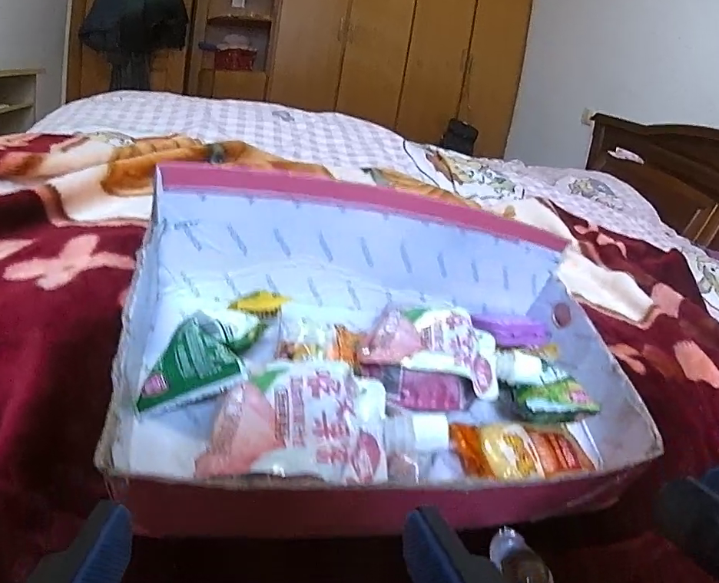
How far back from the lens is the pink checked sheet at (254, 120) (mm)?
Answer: Estimated at 955 mm.
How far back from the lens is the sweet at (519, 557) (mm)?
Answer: Estimated at 196 mm.
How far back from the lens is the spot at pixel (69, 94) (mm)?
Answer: Estimated at 2774 mm.
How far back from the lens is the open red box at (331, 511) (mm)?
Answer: Estimated at 160 mm.
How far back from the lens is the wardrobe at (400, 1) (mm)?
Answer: Estimated at 2567 mm.
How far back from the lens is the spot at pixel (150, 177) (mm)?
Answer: Estimated at 533 mm.
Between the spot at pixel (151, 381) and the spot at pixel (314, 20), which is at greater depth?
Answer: Probably the spot at pixel (314, 20).
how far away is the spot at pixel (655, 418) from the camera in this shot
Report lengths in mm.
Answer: Estimated at 302 mm.
